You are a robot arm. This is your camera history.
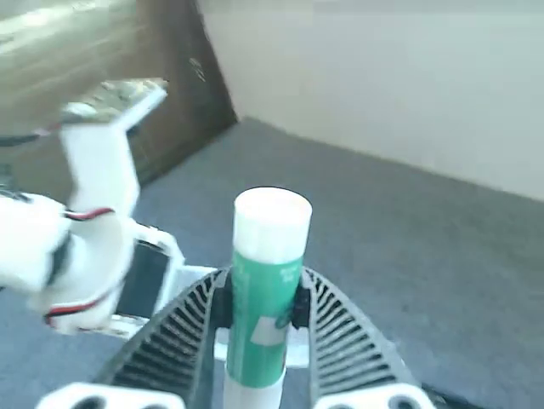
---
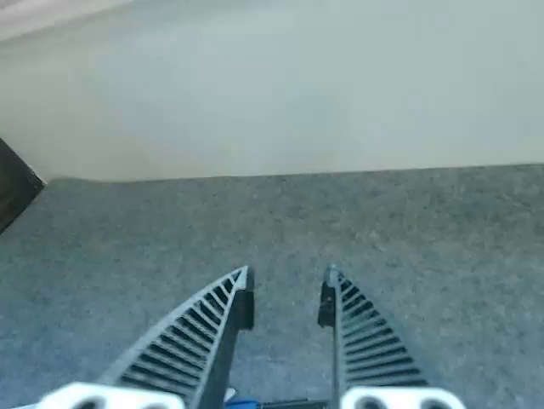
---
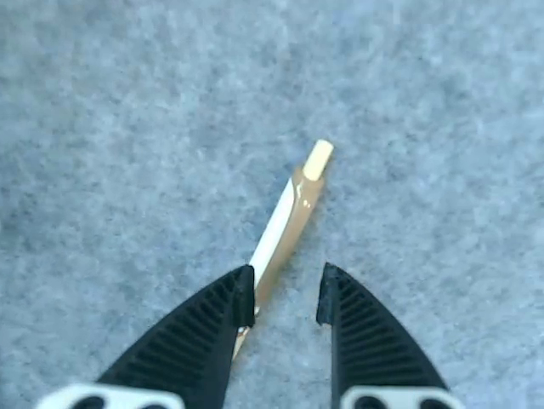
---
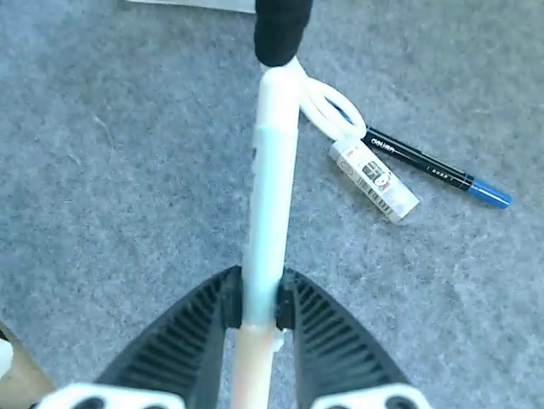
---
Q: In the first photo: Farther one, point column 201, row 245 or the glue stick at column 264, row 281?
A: point column 201, row 245
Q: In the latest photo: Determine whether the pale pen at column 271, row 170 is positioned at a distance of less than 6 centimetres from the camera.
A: no
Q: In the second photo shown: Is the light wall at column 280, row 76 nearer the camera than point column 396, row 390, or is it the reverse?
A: point column 396, row 390
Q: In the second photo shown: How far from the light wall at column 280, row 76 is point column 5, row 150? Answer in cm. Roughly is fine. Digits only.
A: 52
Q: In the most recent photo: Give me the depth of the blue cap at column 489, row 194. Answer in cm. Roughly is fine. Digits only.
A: 24
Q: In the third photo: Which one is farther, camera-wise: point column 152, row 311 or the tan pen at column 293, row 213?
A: point column 152, row 311
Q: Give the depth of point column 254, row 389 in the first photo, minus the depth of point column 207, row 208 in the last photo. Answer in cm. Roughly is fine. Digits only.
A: -11
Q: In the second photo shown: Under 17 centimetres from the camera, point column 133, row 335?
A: no
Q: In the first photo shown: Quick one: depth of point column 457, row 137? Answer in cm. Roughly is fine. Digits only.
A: 48
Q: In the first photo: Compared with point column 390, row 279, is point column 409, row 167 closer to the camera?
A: no
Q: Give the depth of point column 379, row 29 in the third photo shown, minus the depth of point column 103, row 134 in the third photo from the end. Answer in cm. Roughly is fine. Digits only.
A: -44
